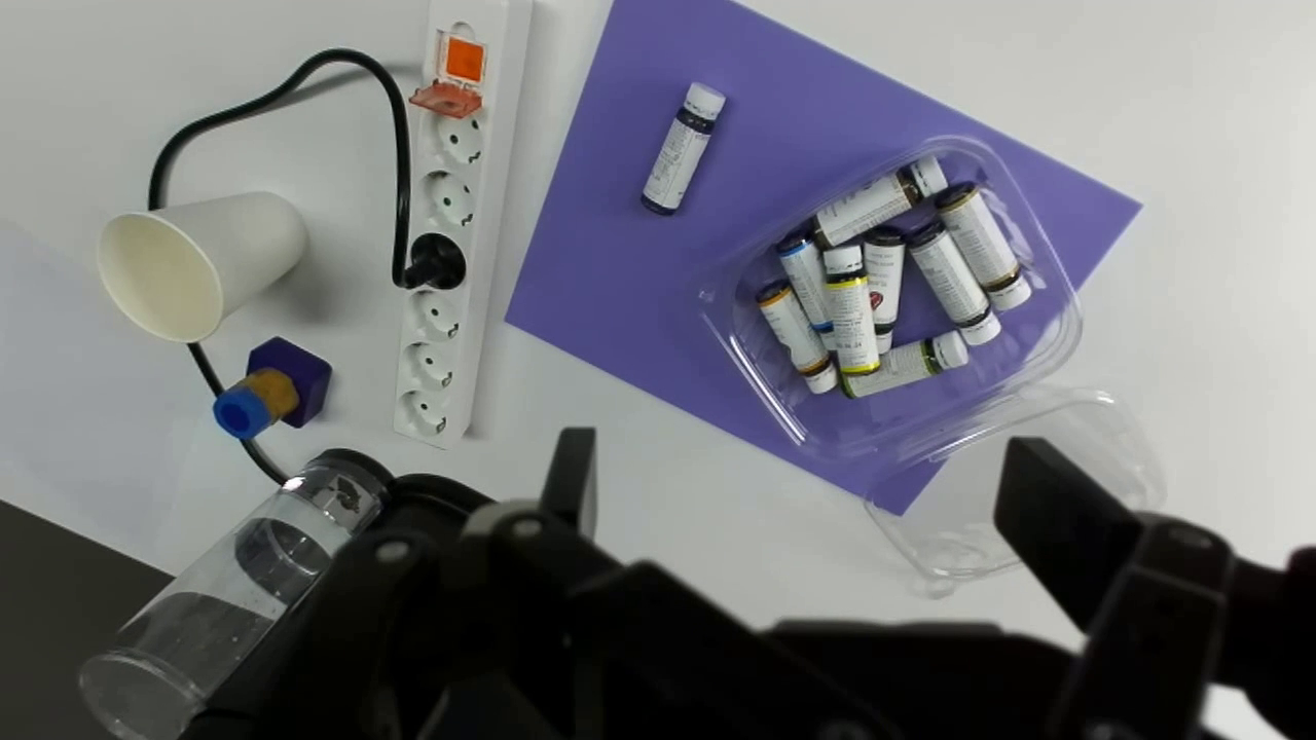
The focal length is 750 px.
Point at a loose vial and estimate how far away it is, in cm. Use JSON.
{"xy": [678, 154], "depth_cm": 45.9}
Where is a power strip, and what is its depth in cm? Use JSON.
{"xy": [483, 206], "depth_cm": 49.5}
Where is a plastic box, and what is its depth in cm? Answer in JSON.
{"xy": [787, 417], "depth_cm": 54.6}
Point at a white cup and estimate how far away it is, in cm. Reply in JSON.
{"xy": [216, 263], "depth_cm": 47.2}
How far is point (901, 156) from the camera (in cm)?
45.0
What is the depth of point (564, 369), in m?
0.57
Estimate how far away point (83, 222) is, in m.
0.61
